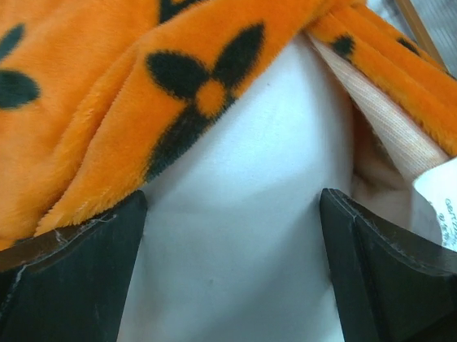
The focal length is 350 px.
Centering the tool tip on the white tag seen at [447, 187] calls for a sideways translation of 73 millimetres right.
